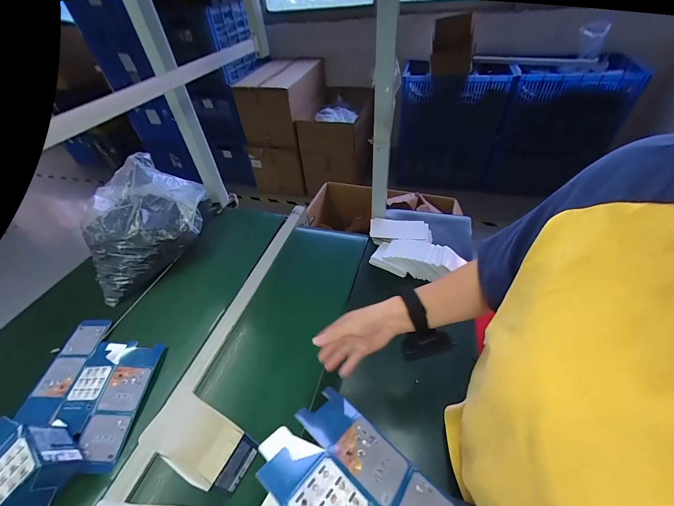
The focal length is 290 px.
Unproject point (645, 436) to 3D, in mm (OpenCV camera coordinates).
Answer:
(169, 100, 158)

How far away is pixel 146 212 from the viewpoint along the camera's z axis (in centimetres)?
75.0

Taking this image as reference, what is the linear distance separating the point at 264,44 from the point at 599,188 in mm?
681

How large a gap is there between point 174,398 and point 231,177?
172.5cm

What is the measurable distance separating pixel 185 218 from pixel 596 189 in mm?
844

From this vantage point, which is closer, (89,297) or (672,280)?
(672,280)

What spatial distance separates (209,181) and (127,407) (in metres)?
0.66

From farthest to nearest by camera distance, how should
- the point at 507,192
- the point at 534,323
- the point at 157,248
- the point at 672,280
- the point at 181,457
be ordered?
1. the point at 507,192
2. the point at 157,248
3. the point at 181,457
4. the point at 534,323
5. the point at 672,280

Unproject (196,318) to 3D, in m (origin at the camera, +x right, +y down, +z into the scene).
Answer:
(-0.463, 0.217, 0.951)

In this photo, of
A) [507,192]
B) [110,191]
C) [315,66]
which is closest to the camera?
[110,191]

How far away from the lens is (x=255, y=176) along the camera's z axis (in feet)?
6.77

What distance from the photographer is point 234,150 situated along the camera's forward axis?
6.261 feet

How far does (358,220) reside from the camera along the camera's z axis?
4.633 ft

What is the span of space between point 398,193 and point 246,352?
0.99 meters

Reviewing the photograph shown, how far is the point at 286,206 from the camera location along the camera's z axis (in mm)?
2099

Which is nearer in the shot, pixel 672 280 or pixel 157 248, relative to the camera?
pixel 672 280

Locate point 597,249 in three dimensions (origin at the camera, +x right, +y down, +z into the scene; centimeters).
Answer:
(18.0, -0.2, 19.9)

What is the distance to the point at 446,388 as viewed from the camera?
23.70 inches

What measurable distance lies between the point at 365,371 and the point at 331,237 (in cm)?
41.7

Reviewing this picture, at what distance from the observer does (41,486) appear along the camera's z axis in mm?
443

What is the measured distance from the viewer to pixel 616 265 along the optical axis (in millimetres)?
187

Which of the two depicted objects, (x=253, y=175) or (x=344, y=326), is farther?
(x=253, y=175)

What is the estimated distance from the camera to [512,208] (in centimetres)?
191.8
